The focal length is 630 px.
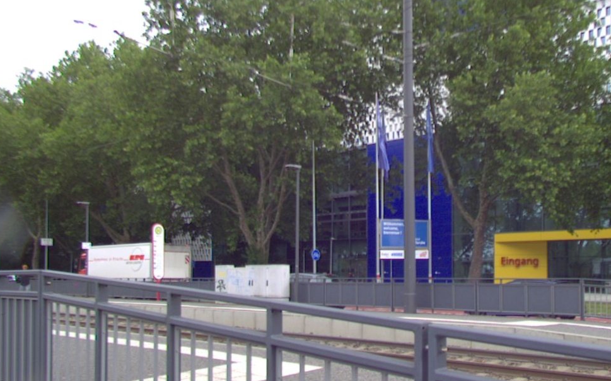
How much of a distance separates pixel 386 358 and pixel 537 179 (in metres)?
21.3

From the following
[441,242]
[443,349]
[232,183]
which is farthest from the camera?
[441,242]

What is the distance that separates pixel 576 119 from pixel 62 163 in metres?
34.3

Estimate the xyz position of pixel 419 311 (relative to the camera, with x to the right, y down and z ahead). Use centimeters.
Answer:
(317, 325, 1702)

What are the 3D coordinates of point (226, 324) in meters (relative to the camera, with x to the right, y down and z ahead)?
(-2.28, 3.80, 18.28)

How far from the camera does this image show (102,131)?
4088 cm

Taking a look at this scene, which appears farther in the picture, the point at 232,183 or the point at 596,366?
the point at 232,183

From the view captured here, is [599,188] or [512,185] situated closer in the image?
[599,188]

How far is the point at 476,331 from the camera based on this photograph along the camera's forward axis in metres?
12.2

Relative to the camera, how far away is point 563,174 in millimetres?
29078

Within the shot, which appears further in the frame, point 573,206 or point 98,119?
point 98,119

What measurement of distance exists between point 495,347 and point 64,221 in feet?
182

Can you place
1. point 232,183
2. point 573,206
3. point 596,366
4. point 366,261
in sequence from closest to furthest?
point 596,366 → point 573,206 → point 232,183 → point 366,261

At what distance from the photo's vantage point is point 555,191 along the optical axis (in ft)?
94.7

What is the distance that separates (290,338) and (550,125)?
22.2 metres

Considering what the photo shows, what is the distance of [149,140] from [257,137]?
849cm

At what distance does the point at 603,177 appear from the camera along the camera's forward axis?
32728mm

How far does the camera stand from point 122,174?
167ft

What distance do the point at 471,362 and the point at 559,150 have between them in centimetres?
2188

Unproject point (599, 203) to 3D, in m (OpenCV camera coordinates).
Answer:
(15.66, 0.62, 32.28)

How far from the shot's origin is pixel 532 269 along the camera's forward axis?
53760 millimetres

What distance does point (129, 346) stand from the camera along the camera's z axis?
25.3 ft

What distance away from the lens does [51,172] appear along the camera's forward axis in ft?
162
